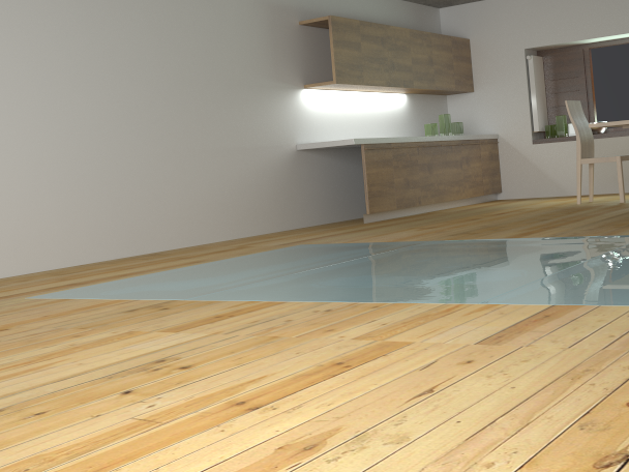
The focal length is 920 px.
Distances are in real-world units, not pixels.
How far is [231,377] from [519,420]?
89 centimetres

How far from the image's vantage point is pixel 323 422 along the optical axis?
1955 mm

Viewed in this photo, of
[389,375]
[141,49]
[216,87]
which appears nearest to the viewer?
[389,375]

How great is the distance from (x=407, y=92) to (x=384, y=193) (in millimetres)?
2059

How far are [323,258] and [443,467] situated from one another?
3.96 metres

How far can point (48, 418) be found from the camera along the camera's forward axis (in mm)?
2208

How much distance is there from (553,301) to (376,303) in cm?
68

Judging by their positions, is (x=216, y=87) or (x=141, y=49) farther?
(x=216, y=87)

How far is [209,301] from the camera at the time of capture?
4031mm

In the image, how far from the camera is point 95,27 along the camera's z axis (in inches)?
265

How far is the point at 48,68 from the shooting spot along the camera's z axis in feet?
21.0

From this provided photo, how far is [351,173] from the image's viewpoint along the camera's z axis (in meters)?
9.53

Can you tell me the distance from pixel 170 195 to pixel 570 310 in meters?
4.79

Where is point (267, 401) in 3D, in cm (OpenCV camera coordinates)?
(-11, 38, 218)

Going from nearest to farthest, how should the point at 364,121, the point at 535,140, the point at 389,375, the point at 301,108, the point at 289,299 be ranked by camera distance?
1. the point at 389,375
2. the point at 289,299
3. the point at 301,108
4. the point at 364,121
5. the point at 535,140

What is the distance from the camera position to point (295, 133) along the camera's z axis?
875 centimetres

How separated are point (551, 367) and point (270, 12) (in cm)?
674

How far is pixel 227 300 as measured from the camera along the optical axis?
13.2ft

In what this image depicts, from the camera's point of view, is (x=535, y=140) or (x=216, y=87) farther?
(x=535, y=140)

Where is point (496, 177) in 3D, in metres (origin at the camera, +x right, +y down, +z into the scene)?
(2.19, -0.70, 10.98)

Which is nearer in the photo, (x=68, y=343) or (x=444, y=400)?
(x=444, y=400)

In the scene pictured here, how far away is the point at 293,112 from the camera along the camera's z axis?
8.73 metres

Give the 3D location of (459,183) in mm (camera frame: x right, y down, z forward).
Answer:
(1622, -582, 10175)
